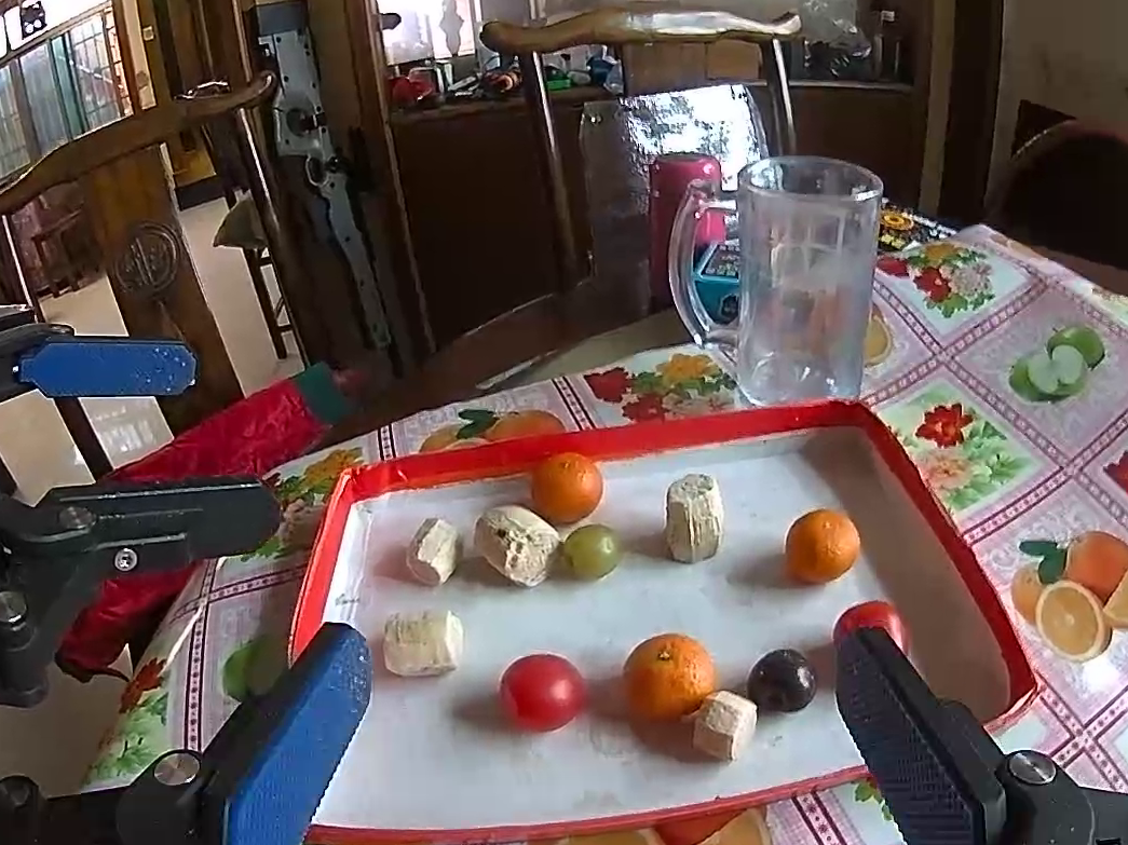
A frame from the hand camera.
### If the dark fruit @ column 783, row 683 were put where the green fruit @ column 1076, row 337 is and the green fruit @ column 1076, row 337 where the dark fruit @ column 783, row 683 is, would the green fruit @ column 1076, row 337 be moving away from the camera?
No

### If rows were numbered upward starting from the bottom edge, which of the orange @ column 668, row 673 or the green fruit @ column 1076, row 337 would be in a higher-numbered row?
The green fruit

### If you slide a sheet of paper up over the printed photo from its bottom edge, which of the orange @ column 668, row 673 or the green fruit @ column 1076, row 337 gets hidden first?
The orange

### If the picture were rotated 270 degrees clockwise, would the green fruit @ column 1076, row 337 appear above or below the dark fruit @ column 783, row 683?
Above

